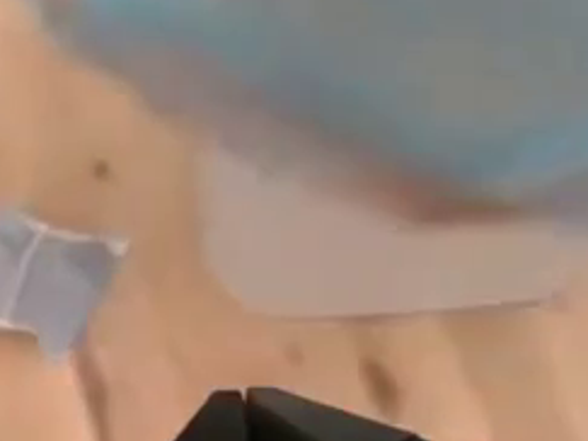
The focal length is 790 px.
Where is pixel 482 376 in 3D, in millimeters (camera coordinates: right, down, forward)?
(89, 76, 390)

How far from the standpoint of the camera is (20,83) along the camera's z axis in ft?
1.344

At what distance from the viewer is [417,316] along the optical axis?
396 mm

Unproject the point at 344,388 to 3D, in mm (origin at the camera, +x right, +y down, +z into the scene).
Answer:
(23, 81, 379)

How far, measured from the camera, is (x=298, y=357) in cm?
38.1

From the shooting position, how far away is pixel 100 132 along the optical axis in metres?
0.406

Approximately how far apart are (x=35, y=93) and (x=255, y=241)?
14.2 centimetres

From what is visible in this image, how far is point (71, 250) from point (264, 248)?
9.7 centimetres

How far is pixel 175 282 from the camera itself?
385 mm

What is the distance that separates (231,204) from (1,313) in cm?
12.7

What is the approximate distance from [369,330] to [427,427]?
2.08 inches

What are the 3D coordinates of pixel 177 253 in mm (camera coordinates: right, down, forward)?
(-59, 16, 390)

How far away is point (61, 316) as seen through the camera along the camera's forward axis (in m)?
0.366

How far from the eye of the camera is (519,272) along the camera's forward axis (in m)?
0.411

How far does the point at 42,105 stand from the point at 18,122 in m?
0.016

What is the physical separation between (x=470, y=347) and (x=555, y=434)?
0.181 feet

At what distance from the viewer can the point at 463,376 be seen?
0.388 m

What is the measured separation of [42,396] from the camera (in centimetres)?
35.7
